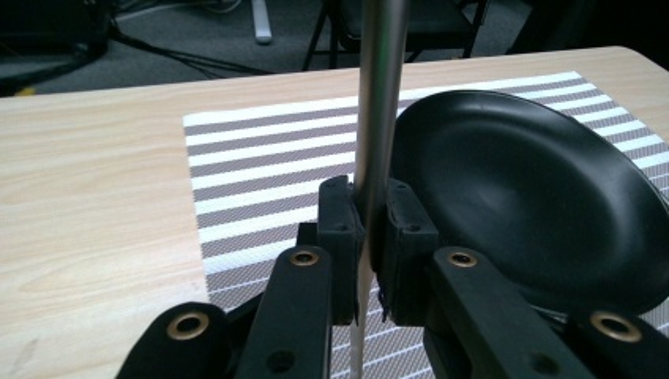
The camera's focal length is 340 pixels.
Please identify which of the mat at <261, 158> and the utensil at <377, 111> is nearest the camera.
the utensil
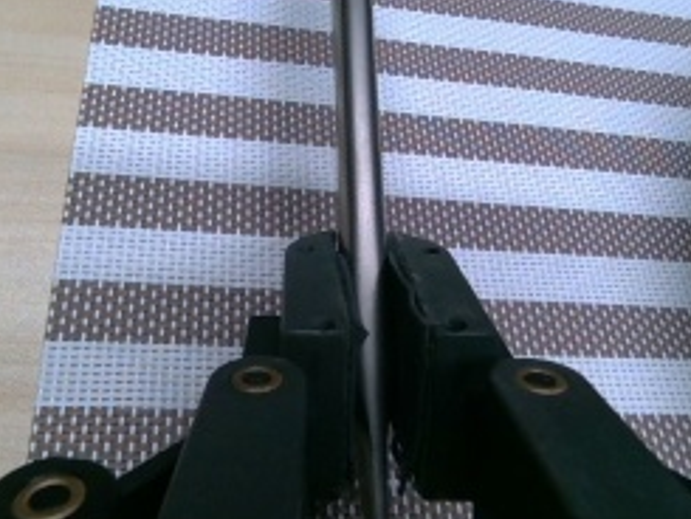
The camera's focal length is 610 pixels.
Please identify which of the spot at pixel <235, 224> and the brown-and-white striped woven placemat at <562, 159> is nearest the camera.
the spot at pixel <235, 224>
